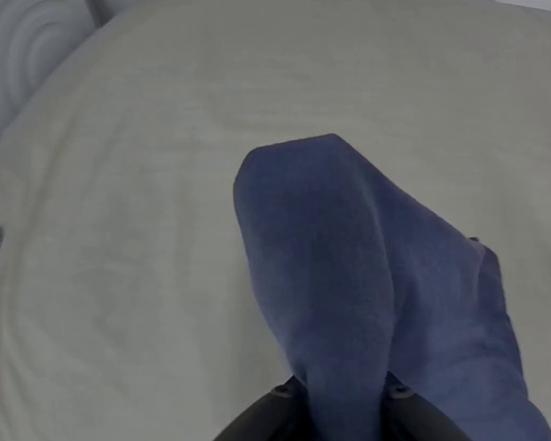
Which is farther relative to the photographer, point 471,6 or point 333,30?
point 471,6

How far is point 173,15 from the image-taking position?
623mm

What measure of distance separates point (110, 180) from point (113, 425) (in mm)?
256

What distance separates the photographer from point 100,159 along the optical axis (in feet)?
1.168

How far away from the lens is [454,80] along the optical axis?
13.69 inches

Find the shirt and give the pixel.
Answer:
[331,274]

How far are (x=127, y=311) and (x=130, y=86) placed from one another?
36.9 cm

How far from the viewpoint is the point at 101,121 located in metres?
0.404

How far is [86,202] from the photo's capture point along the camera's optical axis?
321 mm

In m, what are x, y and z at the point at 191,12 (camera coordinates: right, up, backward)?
(-0.227, 0.491, -0.611)

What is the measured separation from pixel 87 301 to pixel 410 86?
445 mm

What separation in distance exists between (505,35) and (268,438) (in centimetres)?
76.8

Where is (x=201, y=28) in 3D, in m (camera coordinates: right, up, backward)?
(-0.168, 0.382, -0.531)

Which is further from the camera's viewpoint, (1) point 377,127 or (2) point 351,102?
(2) point 351,102

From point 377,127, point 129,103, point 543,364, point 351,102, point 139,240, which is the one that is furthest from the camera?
point 129,103

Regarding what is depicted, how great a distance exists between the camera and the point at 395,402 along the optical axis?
0.252ft

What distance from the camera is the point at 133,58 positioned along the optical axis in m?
0.508

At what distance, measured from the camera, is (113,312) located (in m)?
0.247

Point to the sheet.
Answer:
(120, 248)
